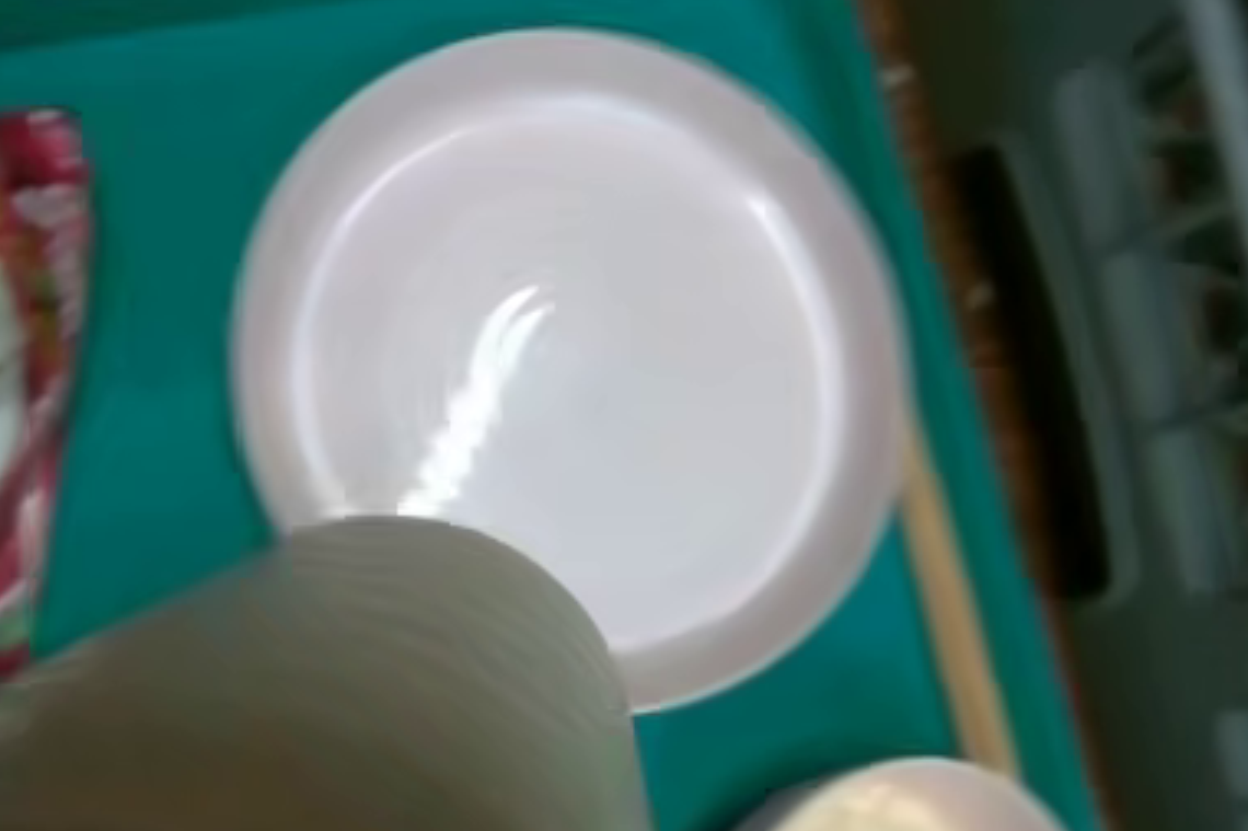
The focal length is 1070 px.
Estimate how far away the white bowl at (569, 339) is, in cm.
30.1
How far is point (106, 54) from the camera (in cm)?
27.2
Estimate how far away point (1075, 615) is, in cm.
35.4
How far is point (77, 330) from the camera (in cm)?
24.7
